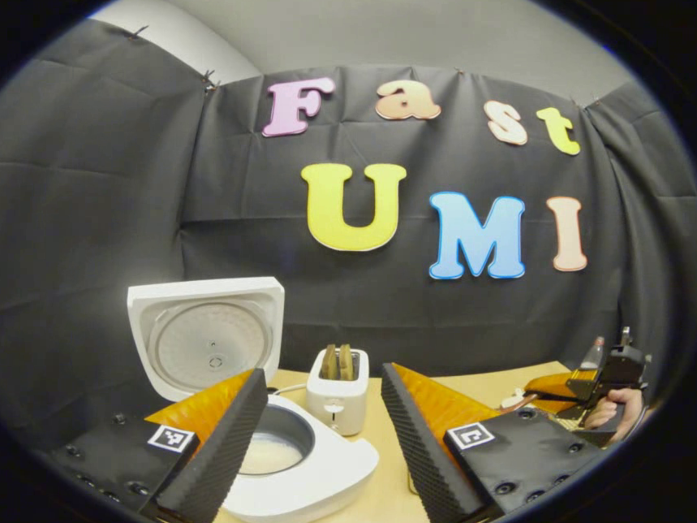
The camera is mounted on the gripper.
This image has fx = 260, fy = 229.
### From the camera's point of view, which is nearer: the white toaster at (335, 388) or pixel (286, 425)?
Closer: pixel (286, 425)

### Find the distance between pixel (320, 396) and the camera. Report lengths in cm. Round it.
It's roughly 48cm from the lens.

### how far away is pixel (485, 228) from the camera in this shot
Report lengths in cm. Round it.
Pixel (485, 228) sits about 79cm away.

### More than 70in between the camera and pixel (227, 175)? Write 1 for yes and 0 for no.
0

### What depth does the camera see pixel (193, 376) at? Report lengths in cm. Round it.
Maybe 35cm.

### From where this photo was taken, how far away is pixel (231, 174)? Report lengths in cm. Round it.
I'd estimate 87cm.

